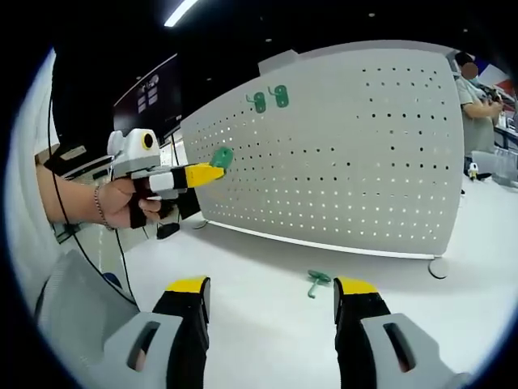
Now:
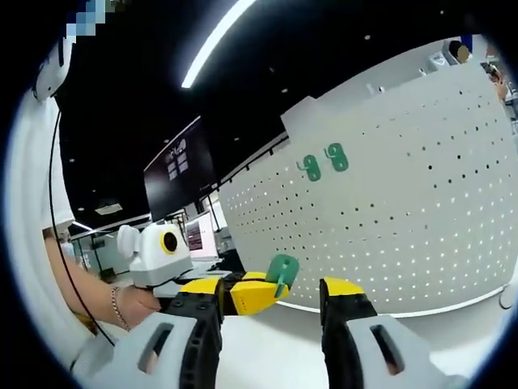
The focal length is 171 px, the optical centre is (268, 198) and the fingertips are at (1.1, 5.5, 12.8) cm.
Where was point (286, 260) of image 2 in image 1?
[224, 151]
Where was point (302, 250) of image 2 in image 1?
[243, 172]
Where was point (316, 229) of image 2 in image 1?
[256, 153]
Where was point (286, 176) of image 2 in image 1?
[238, 107]
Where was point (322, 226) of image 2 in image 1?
[261, 151]
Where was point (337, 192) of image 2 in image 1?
[278, 124]
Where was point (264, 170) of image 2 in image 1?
[220, 101]
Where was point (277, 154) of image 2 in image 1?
[234, 89]
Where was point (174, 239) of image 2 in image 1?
[151, 139]
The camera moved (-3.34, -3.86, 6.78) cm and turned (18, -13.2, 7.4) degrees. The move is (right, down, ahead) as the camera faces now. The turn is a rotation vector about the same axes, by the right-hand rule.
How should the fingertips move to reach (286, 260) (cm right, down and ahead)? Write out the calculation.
In image 1: (224, 151)
Lens distortion: too large to triangulate
Depth by eye ≈ 14.0 cm
Right of the camera ≈ 1.5 cm
Down from the camera ≈ 5.3 cm
Offset = (right, down, depth) - fingertips = (1.5, 5.3, 14.0) - (1.1, 5.5, 12.8) = (0.4, -0.2, 1.2) cm
If I closed now, would that point be between the fingertips? maybe
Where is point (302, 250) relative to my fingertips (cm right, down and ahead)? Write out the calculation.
In image 1: (243, 172)
Lens distortion: too large to triangulate
Depth by eye ≈ 33.3 cm
Right of the camera ≈ 6.8 cm
Down from the camera ≈ 10.6 cm
Offset = (right, down, depth) - fingertips = (6.8, 10.6, 33.3) - (1.1, 5.5, 12.8) = (5.7, 5.1, 20.5) cm
If I closed now, would that point be between the fingertips? no
